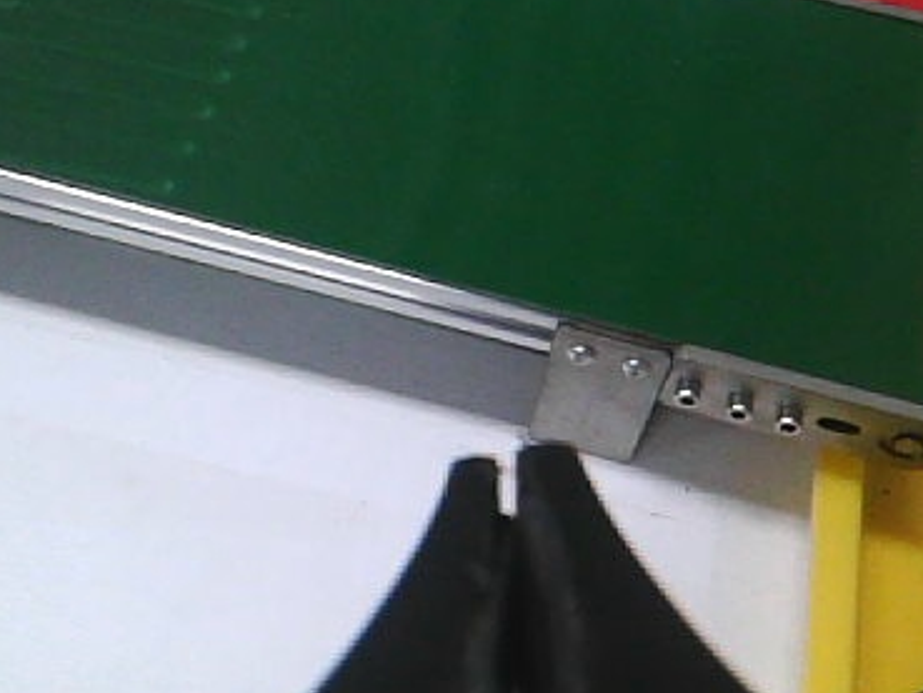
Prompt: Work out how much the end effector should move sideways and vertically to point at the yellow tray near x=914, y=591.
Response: Move 4.9 inches right and 6.7 inches down.

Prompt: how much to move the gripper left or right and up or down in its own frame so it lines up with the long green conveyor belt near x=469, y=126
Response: Go 0.5 inches left and 1.4 inches down.

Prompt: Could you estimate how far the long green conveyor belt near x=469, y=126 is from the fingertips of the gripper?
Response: Roughly 10.6 inches.

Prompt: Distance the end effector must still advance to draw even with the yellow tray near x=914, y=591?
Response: That'd be 8.3 inches.

